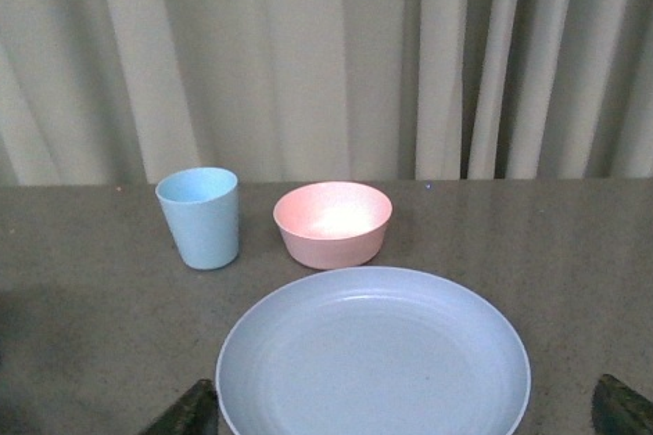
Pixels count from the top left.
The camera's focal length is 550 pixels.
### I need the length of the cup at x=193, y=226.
approximately 4.1 inches

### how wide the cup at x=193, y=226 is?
approximately 2.6 inches

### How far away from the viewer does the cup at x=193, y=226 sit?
approximately 20.2 inches

